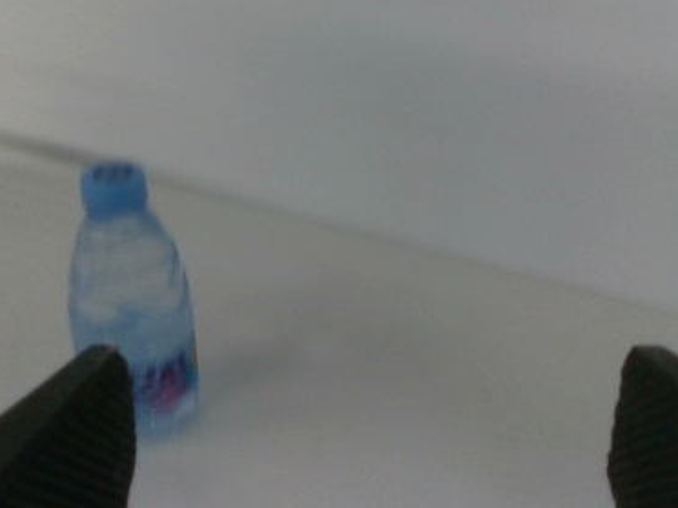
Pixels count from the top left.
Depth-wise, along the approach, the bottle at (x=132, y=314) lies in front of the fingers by 0.269 m.
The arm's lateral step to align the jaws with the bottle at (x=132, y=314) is 0.110 m to the left.
